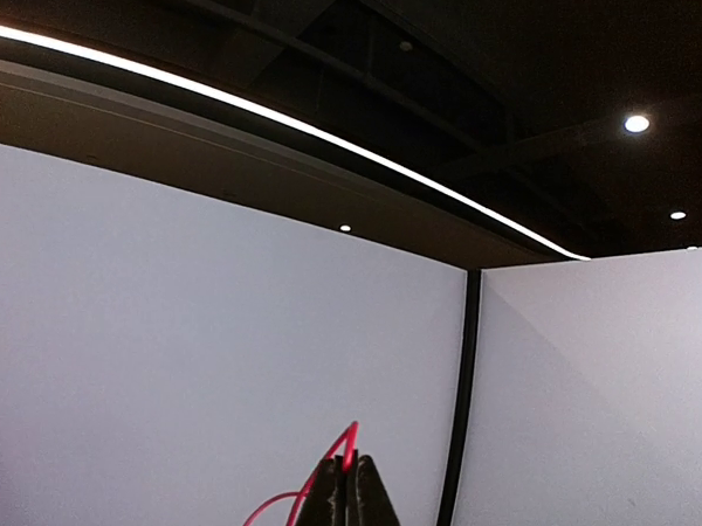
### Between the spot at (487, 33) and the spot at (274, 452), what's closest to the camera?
The spot at (274, 452).

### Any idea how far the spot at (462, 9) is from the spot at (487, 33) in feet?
Approximately 0.7 ft.

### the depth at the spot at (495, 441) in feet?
Approximately 3.1 ft.

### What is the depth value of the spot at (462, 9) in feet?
Approximately 5.9 ft.

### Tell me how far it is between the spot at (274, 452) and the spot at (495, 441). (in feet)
Approximately 1.9 ft.

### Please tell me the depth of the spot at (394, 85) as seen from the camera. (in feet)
Approximately 8.0 ft.

